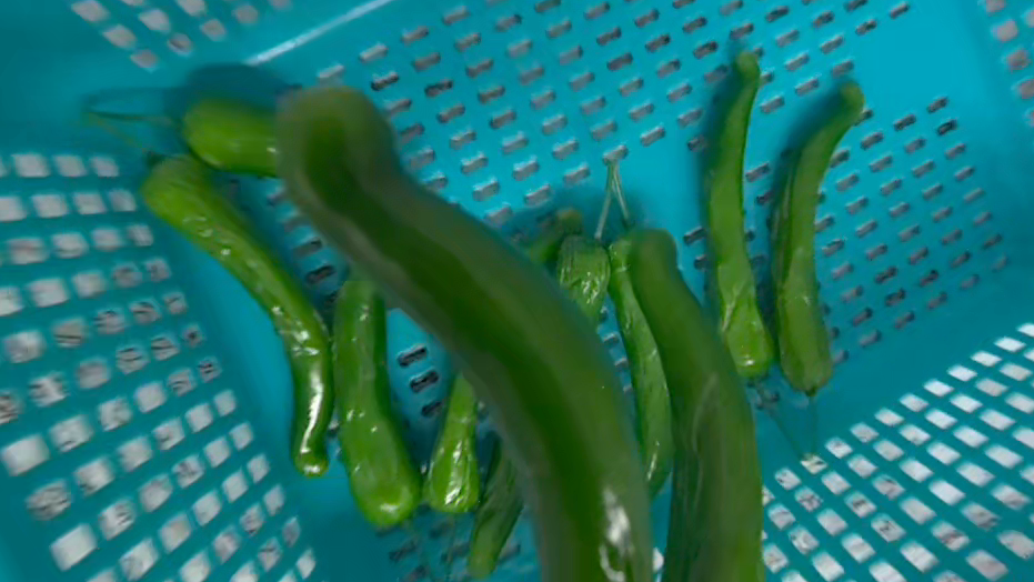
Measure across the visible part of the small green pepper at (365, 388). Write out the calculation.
Physical span ≈ 7.1 cm
Opposite edges: (345, 283), (391, 525)
Apparent span = √((391 − 345)² + (525 − 283)²) = 246 px
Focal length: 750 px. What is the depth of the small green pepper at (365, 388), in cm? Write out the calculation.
Depth = focal length × physical span ÷ apparent span = 750 × 7.1 ÷ 246 = 21.6 cm
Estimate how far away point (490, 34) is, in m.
0.251
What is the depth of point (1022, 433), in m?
0.224
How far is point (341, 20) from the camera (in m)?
0.243
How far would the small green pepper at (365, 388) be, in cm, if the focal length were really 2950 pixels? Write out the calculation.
Depth = focal length × physical span ÷ apparent span = 2950 × 7.1 ÷ 246 = 85.1 cm
